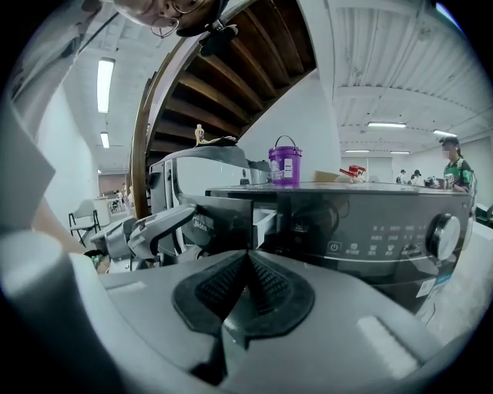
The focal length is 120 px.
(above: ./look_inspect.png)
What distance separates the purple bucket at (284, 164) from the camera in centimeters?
50.9

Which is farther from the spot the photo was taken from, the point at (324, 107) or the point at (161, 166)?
point at (324, 107)

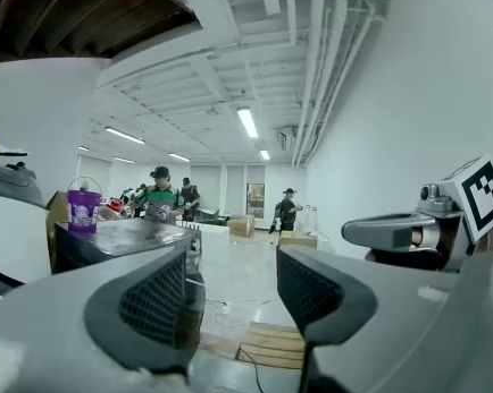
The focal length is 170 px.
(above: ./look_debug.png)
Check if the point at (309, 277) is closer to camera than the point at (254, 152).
Yep

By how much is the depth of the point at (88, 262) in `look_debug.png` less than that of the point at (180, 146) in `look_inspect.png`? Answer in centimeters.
94.0

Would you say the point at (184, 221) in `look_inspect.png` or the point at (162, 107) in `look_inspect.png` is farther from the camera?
point at (162, 107) in `look_inspect.png`

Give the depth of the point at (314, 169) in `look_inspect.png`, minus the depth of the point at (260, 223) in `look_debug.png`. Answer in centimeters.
-360.2

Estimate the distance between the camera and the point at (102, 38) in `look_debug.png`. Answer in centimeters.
83.6

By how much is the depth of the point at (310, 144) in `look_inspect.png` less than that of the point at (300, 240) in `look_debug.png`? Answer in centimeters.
179.8

